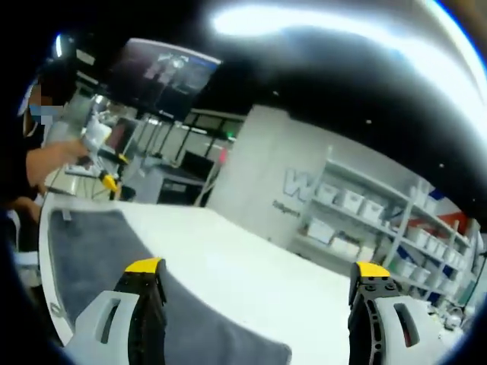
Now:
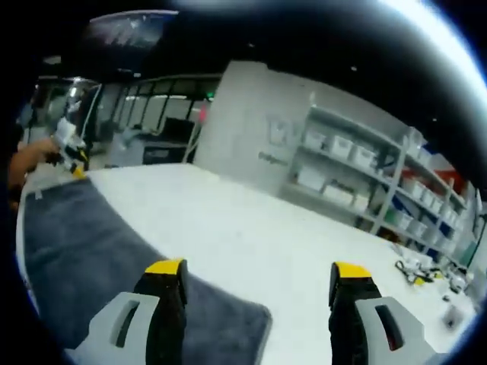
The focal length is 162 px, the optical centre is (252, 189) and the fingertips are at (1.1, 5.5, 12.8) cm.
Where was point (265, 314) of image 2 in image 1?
[287, 350]
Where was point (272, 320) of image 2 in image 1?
[291, 355]
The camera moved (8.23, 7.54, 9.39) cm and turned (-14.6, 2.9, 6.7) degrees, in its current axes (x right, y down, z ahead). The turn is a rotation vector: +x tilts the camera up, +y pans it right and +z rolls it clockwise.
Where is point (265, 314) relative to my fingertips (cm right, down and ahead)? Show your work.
Match in image 1: (287, 350)
Lens distortion: too large to triangulate
Estimated depth ≈ 21.3 cm
Right of the camera ≈ 2.2 cm
Down from the camera ≈ 21.2 cm
From the fingertips = (right, down, depth) − fingertips = (2.2, 21.2, 21.3) − (1.1, 5.5, 12.8) = (1.1, 15.7, 8.5) cm
Would the fingertips close on that exact spot? no
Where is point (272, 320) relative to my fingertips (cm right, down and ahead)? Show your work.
Match in image 1: (291, 355)
Lens distortion: too large to triangulate
Estimated depth ≈ 19.7 cm
Right of the camera ≈ 3.2 cm
Down from the camera ≈ 21.2 cm
From the fingertips = (right, down, depth) − fingertips = (3.2, 21.2, 19.7) − (1.1, 5.5, 12.8) = (2.1, 15.7, 6.9) cm
Would the fingertips close on that exact spot? no
